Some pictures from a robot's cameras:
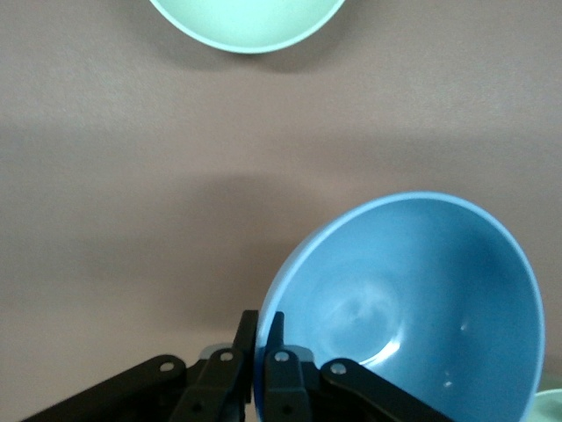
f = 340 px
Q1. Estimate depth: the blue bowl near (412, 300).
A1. That's 7.7 in.

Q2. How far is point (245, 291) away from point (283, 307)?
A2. Just about 5.1 in.

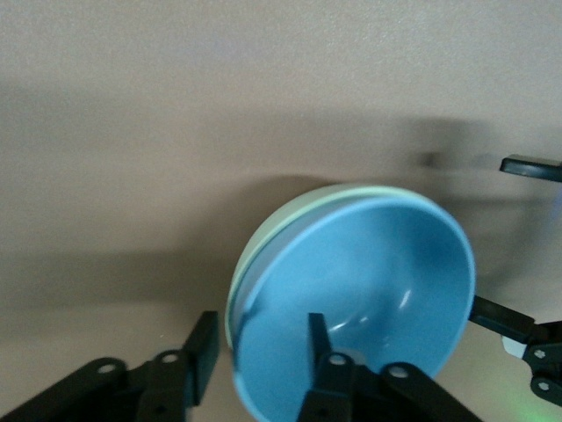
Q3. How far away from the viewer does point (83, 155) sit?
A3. Around 6.6 in.

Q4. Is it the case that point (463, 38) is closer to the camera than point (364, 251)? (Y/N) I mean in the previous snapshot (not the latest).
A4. N

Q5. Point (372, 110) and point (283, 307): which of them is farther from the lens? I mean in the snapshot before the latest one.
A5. Point (372, 110) is farther.

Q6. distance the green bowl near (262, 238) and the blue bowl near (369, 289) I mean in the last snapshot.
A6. I'd say 3.8 in.

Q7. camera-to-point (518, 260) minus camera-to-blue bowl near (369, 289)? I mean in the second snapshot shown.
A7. Point (518, 260) is farther by 1.7 in.

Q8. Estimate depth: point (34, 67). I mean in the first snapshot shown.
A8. 9.4 in from the camera.

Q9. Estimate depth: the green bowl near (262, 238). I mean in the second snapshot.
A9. Looks like 6.4 in.

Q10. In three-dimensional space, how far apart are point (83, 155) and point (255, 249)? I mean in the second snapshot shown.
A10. approx 3.8 in

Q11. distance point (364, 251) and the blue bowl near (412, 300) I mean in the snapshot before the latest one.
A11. Somewhere around 1.8 in.

